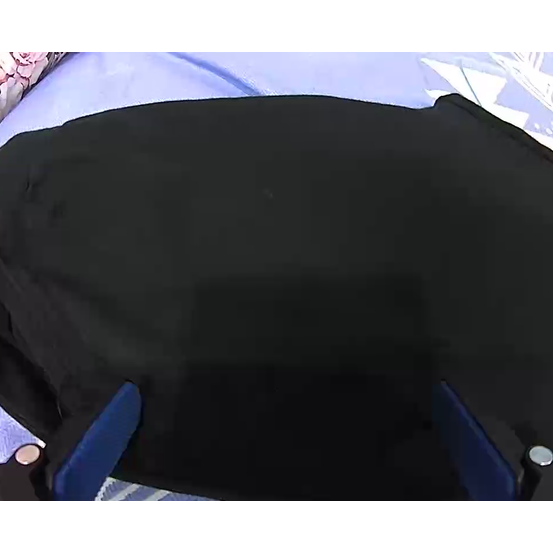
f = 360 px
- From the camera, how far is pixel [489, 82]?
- I'd say 24.4 cm.
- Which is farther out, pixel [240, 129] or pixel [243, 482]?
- I'd go with pixel [240, 129].
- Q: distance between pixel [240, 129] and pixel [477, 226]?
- The distance is about 12.8 cm.
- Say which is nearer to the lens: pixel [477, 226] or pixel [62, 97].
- I'd say pixel [477, 226].
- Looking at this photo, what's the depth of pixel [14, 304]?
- Maybe 12.0 cm.
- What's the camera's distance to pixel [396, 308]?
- About 13.2 cm from the camera.
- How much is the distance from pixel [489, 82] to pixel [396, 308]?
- Around 26.3 cm, point to point.
